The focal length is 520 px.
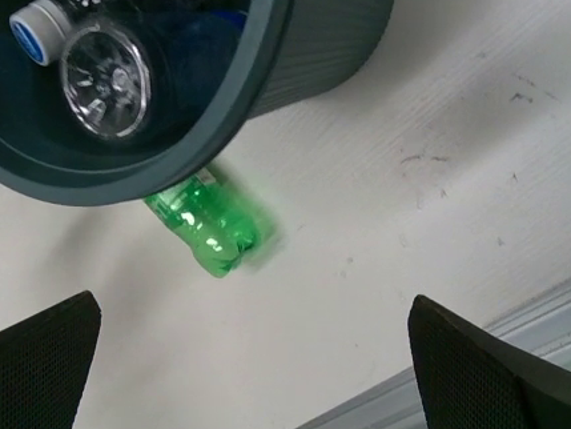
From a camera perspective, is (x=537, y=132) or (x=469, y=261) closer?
(x=537, y=132)

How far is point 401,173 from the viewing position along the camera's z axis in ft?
1.36

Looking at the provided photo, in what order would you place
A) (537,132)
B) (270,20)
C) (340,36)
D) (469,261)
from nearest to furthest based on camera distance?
(270,20) → (340,36) → (537,132) → (469,261)

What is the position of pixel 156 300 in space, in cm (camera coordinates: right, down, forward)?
(-14.2, 9.5, 56.6)

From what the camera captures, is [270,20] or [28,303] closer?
[270,20]

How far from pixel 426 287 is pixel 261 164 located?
0.18 meters

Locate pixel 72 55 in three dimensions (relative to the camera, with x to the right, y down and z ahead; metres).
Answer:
(-0.116, -0.086, 0.284)

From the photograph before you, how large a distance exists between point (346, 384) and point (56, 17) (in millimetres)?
384

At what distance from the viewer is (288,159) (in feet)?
1.49

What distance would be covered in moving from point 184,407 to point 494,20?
1.631 ft

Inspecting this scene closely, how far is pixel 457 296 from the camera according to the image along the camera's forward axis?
0.42 metres

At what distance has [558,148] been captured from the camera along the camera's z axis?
364 mm

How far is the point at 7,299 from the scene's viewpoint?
2.256ft

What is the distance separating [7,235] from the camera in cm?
65.0

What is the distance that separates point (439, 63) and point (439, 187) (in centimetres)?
9.1

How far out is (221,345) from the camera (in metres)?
0.54

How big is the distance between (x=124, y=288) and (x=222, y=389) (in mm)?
159

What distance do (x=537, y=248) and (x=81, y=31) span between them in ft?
1.11

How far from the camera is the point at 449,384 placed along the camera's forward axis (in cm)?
11.4

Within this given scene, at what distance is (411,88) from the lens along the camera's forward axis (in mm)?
396

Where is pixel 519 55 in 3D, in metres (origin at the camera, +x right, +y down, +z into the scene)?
(0.159, -0.107, 0.360)

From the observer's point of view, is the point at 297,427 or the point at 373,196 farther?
the point at 297,427

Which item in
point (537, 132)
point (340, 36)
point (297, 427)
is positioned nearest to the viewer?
point (340, 36)
